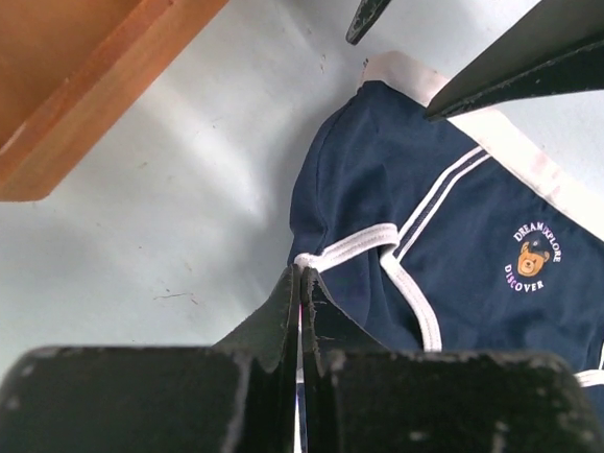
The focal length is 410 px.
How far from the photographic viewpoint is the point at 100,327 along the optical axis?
0.17m

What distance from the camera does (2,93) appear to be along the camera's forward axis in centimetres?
14.9

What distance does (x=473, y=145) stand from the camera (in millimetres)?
202

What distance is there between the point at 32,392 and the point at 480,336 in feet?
0.73

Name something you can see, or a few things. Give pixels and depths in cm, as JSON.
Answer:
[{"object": "underwear", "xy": [458, 239], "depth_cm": 20.9}, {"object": "small bear emblem", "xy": [533, 257], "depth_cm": 22.4}, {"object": "table", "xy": [125, 248], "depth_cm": 16.8}]

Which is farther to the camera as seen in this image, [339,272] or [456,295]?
[456,295]

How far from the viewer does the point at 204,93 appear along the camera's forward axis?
172mm

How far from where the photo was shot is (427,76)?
0.584 feet

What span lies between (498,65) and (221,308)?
141mm

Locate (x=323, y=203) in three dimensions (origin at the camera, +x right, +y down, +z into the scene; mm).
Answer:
(9, -10, 174)

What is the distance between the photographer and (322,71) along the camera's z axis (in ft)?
0.61

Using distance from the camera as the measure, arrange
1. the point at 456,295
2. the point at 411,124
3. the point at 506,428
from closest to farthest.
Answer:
the point at 506,428 < the point at 411,124 < the point at 456,295

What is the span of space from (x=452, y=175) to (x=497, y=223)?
39 mm

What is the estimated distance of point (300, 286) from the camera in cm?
12.8

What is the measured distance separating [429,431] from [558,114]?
24.8 centimetres

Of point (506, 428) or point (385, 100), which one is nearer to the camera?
point (506, 428)

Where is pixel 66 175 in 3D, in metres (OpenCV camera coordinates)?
(-0.093, -0.020, 0.160)

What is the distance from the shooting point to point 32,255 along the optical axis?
0.16 m
